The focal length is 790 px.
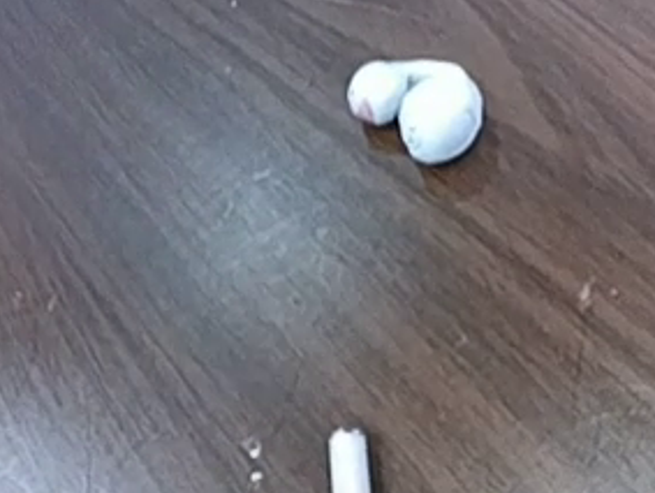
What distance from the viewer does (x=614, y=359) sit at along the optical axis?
131 millimetres

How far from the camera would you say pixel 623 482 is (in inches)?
4.77

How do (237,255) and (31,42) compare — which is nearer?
(237,255)

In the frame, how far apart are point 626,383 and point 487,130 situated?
2.33 inches

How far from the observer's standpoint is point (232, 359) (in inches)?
5.78

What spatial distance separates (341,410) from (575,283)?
4.8 centimetres

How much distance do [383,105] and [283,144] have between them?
2.4 cm

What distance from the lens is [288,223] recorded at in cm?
15.8

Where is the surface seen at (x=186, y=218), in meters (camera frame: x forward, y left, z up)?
(0.164, 0.030, 0.006)

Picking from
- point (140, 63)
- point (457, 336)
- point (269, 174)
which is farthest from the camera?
point (140, 63)

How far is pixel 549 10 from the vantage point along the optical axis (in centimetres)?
17.0

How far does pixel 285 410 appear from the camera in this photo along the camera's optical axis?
5.51 inches

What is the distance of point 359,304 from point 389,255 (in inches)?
0.44

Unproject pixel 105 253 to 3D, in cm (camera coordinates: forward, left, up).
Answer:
(16.4, 4.8, -0.2)

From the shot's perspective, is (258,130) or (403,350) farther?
(258,130)

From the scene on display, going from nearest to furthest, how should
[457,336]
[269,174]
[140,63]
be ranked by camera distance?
[457,336] < [269,174] < [140,63]

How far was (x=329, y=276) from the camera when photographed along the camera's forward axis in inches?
5.94

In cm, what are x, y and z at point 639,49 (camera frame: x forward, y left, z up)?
(15.9, -6.9, 4.3)

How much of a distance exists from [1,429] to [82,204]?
0.175 ft

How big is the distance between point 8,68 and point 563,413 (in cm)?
16.5

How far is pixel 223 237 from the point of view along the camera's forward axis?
16.0cm

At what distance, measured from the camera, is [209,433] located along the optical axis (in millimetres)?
141

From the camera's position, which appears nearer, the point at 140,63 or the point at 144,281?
the point at 144,281
